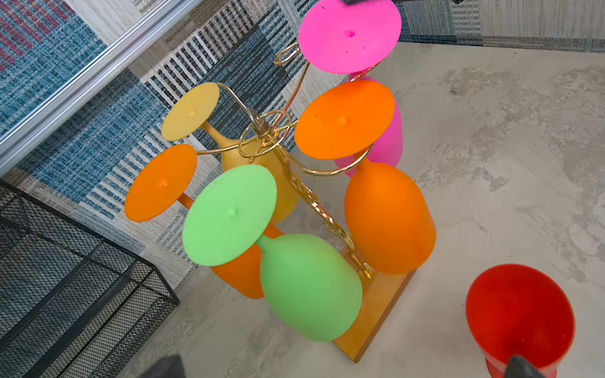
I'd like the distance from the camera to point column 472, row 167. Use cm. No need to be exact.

around 55 centimetres

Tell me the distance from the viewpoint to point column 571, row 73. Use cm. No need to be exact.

around 55 centimetres

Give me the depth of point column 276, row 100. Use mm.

around 806 millimetres

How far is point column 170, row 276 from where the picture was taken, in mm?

around 764 millimetres

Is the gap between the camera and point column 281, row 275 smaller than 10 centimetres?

no

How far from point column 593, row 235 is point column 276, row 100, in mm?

around 653 millimetres

